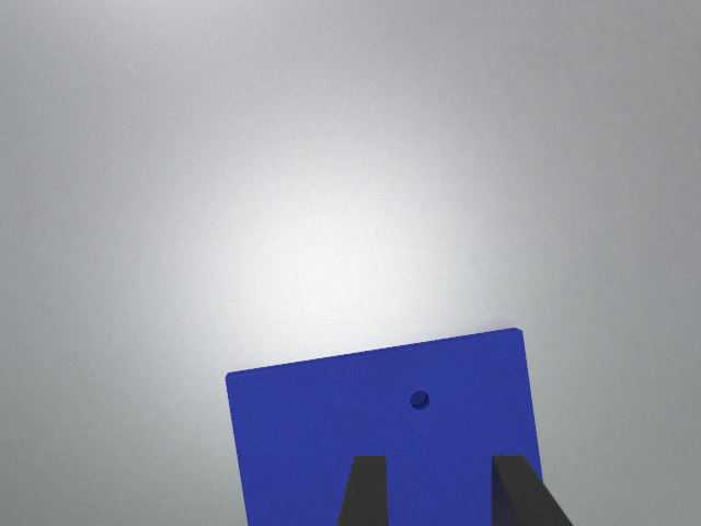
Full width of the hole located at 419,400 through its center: 6 mm
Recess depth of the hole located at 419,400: 7 mm
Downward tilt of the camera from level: 86°
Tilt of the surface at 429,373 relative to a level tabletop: 0°
